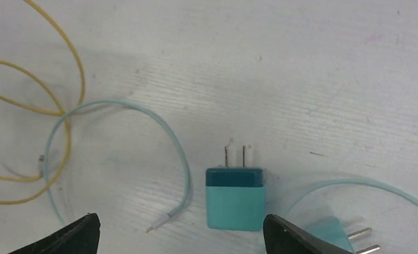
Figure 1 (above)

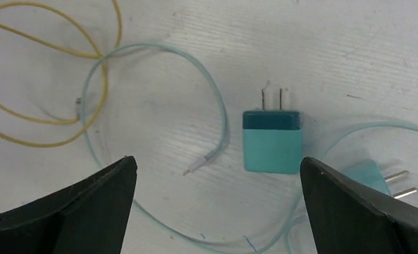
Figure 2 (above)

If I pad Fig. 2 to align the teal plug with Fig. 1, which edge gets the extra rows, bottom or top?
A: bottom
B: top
B
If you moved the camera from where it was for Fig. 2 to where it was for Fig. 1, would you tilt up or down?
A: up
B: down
A
